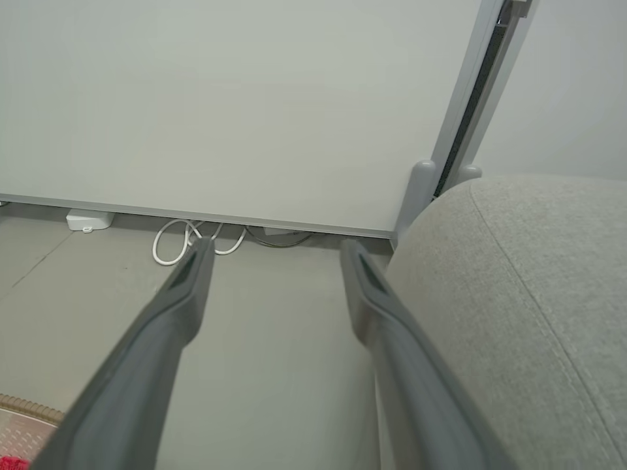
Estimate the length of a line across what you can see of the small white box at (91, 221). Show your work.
Physical span ≈ 9.9 cm
Edge pixels: (66, 219), (111, 223)
Span in pixels = sqrt((111 - 66)^2 + (223 - 219)^2) = 45 px
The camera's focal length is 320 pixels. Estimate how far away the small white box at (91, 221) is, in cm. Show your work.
Distance from the camera = focal length * physical span / span in pixels = 320 * 9.9 / 45 = 70.4 cm
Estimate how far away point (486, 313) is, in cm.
19.8
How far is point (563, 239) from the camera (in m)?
0.21
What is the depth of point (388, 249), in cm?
72.7
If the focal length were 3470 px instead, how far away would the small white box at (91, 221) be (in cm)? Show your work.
Distance from the camera = focal length * physical span / span in pixels = 3470 * 9.9 / 45 = 763.4 cm
